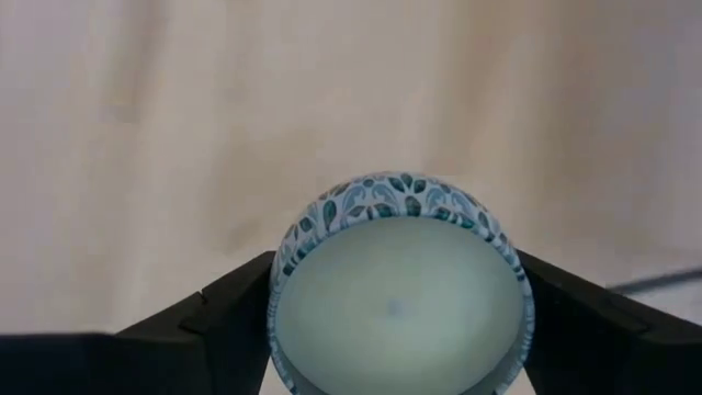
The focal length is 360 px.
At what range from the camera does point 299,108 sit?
24.1 centimetres

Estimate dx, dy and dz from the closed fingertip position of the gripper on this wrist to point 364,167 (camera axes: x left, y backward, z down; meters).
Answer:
(0.002, -0.146, -0.043)

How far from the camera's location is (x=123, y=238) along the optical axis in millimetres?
228

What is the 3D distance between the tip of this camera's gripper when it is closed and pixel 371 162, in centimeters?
15.3

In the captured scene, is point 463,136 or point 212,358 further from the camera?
point 463,136

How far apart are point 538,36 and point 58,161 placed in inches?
13.41

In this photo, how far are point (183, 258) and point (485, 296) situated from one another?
0.21 m

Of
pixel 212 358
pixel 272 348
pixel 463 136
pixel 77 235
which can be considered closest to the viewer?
pixel 212 358

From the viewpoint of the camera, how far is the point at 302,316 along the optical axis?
0.09 meters

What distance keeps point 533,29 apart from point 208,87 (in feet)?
0.79

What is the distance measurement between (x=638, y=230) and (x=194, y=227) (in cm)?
36.5

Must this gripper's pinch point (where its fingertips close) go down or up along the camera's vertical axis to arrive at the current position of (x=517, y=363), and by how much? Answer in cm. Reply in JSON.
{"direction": "down", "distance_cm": 2.2}

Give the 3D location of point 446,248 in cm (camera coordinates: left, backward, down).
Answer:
(-2.3, -8.8, 1.2)

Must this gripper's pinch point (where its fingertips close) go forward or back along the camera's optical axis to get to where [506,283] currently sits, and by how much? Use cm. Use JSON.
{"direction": "back", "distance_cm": 2.1}

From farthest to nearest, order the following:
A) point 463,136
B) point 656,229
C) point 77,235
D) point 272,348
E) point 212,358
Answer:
point 656,229, point 463,136, point 77,235, point 272,348, point 212,358

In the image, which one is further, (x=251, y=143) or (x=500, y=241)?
(x=251, y=143)

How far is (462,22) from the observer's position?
257 millimetres

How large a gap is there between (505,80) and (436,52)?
0.194 feet

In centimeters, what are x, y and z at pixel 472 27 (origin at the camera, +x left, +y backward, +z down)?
(-8.7, -25.9, -12.6)

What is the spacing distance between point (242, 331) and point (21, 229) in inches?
9.00

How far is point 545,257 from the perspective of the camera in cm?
29.5

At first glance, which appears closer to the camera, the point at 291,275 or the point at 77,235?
the point at 291,275

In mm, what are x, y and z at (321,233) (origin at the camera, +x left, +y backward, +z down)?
(7, -77, 7)

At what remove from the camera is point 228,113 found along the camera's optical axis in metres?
0.23

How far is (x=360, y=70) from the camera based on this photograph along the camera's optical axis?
0.25 metres

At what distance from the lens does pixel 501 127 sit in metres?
0.27

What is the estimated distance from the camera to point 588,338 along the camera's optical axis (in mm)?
66
